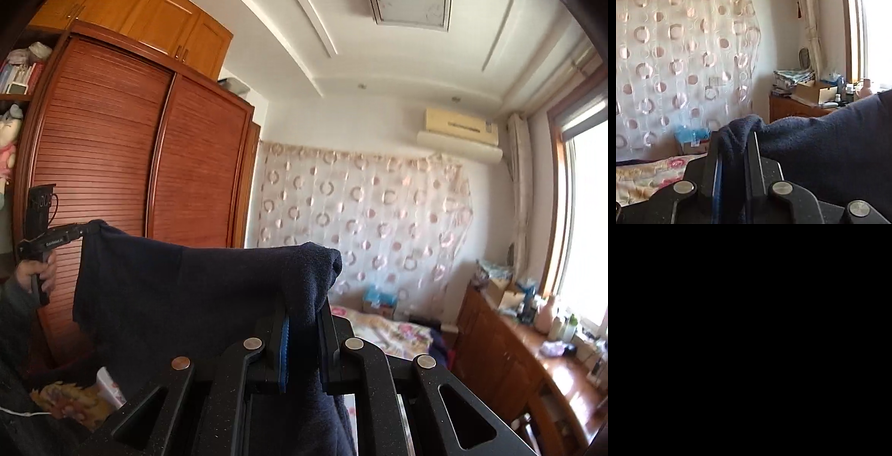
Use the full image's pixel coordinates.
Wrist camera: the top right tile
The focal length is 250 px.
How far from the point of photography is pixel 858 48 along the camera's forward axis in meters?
2.169

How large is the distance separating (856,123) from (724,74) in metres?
2.287

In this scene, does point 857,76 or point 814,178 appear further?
point 857,76

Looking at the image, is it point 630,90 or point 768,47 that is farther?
point 768,47

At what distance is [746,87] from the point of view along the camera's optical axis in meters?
2.525

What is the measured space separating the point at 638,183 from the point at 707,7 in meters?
1.703

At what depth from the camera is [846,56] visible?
223.0 cm

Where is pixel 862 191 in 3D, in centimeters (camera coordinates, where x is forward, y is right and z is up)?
(15.5, 7.5, -5.6)

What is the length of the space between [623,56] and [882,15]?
2.313m

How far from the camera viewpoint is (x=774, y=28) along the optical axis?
258.9 cm

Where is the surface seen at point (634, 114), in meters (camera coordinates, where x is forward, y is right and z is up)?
(2.068, -1.070, -0.049)

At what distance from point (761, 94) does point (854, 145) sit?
249.1cm

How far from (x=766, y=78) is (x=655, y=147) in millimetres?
1330

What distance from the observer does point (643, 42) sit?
6.507 feet

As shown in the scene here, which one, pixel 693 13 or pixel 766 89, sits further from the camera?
pixel 766 89

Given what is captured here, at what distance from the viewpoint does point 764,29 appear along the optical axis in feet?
8.327

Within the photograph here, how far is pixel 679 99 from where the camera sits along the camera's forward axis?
2.264 meters

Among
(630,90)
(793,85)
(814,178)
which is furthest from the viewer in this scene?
(793,85)

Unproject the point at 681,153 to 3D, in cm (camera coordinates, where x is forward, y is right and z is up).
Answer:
(216.7, -63.8, -38.3)

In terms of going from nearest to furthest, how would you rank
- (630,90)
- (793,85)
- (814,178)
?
(814,178) < (630,90) < (793,85)

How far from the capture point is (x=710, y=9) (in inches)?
87.09

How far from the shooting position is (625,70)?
6.400 ft

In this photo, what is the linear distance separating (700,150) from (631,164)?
708 mm
